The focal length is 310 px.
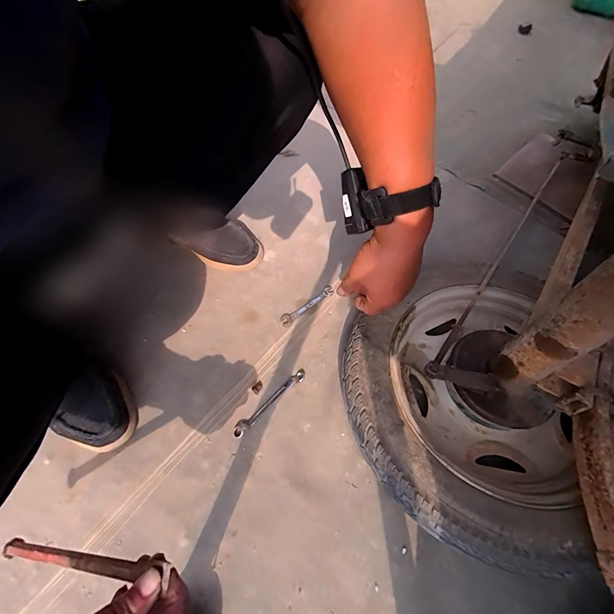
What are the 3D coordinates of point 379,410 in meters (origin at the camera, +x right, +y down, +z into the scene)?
(0.098, 0.141, 0.419)

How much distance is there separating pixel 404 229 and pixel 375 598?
45.8 centimetres

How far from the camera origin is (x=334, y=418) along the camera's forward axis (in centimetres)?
49.2

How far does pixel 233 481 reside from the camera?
1.483ft

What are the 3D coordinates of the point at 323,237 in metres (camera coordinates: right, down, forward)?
(0.035, -0.145, 0.644)

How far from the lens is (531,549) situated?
33.6 centimetres

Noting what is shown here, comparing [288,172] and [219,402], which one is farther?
[288,172]

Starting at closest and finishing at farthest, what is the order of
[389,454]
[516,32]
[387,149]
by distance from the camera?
[387,149], [389,454], [516,32]

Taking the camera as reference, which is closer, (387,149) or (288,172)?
(387,149)

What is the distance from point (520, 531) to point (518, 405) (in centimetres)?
15.0

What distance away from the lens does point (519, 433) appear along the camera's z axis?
17.73 inches

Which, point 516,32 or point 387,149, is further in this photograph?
point 516,32

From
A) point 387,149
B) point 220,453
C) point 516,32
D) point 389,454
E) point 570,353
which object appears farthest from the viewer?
point 516,32

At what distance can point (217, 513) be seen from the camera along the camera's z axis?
0.43 metres

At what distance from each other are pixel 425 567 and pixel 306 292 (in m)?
0.45

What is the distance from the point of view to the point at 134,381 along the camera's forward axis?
0.50m

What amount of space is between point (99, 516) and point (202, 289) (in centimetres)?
37.6

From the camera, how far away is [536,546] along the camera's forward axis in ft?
1.10

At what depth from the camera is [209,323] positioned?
1.850 feet

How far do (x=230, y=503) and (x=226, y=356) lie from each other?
0.22m

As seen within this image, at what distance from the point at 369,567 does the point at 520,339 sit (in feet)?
1.16

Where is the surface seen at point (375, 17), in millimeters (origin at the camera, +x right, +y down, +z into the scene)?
(47, -196, 209)

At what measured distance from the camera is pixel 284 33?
10.14 inches
